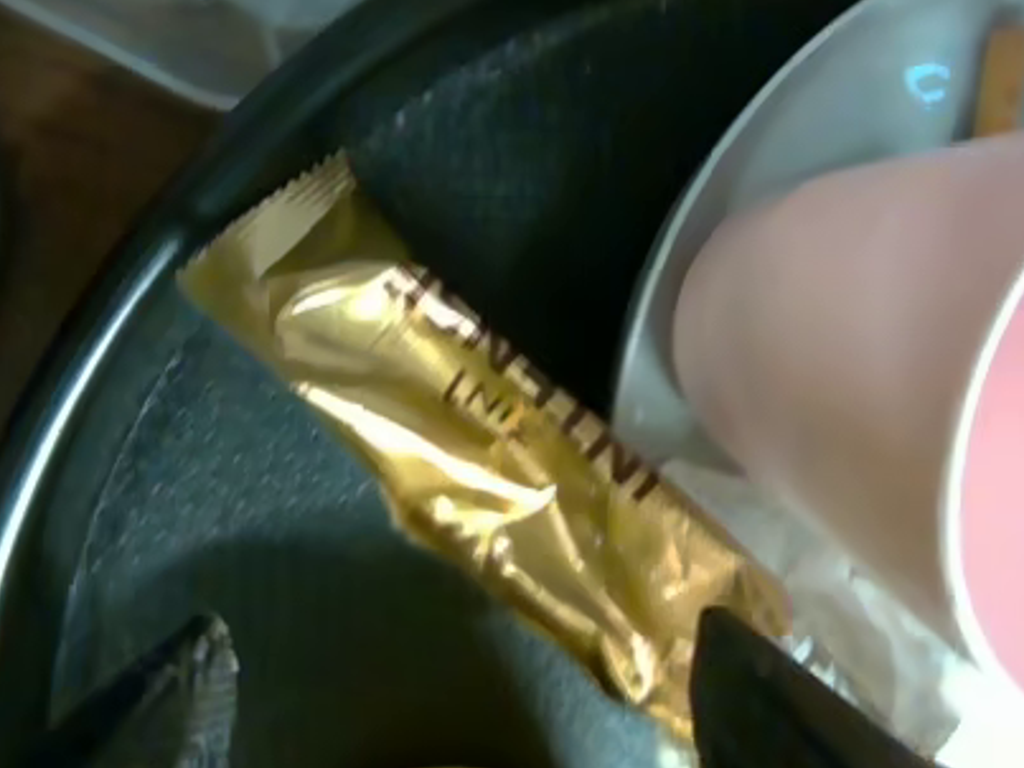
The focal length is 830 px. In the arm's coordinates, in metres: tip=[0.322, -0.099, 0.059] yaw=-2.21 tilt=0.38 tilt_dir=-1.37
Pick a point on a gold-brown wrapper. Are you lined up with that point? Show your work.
Gold-brown wrapper: pixel (494, 448)
Where the gripper would land: (395, 520)
Offset right in the picture: about 0.015 m
Offset up in the picture: about 0.014 m
Picture right, in the arm's axes = (cos(yaw), sin(yaw)) = (cos(-2.21), sin(-2.21)) = (-0.597, -0.803)
Picture up, in the arm's axes = (-sin(yaw), cos(yaw)) = (0.803, -0.597)
Move = offset right * picture right + offset up * picture up = 0.015 * (-0.597, -0.803) + 0.014 * (0.803, -0.597) = (0.002, -0.020) m
Goal = tip + move = (0.322, -0.099) + (0.002, -0.020) = (0.324, -0.119) m
Distance to move = sqrt(0.002^2 + (-0.020)^2) = 0.02010 m
Lined up (within 0.02 m)? 0.02010 >= 0.02, so no
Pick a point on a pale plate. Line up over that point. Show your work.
Pale plate: pixel (849, 136)
Where the gripper would land: (395, 520)
Offset right in the picture: about 0.097 m
Offset up in the picture: about 0.067 m
Picture right, in the arm's axes = (cos(yaw), sin(yaw)) = (cos(-2.21), sin(-2.21)) = (-0.597, -0.803)
Picture up, in the arm's axes = (-sin(yaw), cos(yaw)) = (0.803, -0.597)
Move = offset right * picture right + offset up * picture up = 0.097 * (-0.597, -0.803) + 0.067 * (0.803, -0.597) = (-0.004, -0.118) m
Goal = tip + move = (0.322, -0.099) + (-0.004, -0.118) = (0.318, -0.217) m
Distance to move = sqrt((-0.004)^2 + (-0.118)^2) = 0.118 m
Lined up before the move (within 0.02 m)? 0.118 >= 0.02, so no
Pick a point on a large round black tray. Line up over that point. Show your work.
Large round black tray: pixel (39, 489)
Where the gripper would land: (395, 520)
Offset right in the picture: about -0.055 m
Offset up in the picture: about 0.007 m
Picture right, in the arm's axes = (cos(yaw), sin(yaw)) = (cos(-2.21), sin(-2.21)) = (-0.597, -0.803)
Picture up, in the arm's axes = (-sin(yaw), cos(yaw)) = (0.803, -0.597)
Move = offset right * picture right + offset up * picture up = -0.055 * (-0.597, -0.803) + 0.007 * (0.803, -0.597) = (0.038, 0.040) m
Goal = tip + move = (0.322, -0.099) + (0.038, 0.040) = (0.360, -0.059) m
Distance to move = sqrt(0.038^2 + 0.040^2) = 0.055 m
Lined up before the move (within 0.02 m)? 0.055 >= 0.02, so no
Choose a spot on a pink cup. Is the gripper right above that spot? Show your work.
Pink cup: pixel (1002, 441)
Where the gripper would land: (395, 520)
Offset right in the picture: about 0.092 m
Offset up in the picture: about 0.016 m
Picture right, in the arm's axes = (cos(yaw), sin(yaw)) = (cos(-2.21), sin(-2.21)) = (-0.597, -0.803)
Picture up, in the arm's axes = (-sin(yaw), cos(yaw)) = (0.803, -0.597)
Move = offset right * picture right + offset up * picture up = 0.092 * (-0.597, -0.803) + 0.016 * (0.803, -0.597) = (-0.042, -0.083) m
Goal = tip + move = (0.322, -0.099) + (-0.042, -0.083) = (0.280, -0.182) m
Distance to move = sqrt((-0.042)^2 + (-0.083)^2) = 0.093 m
Lined up (within 0.02 m)? 0.093 >= 0.02, so no
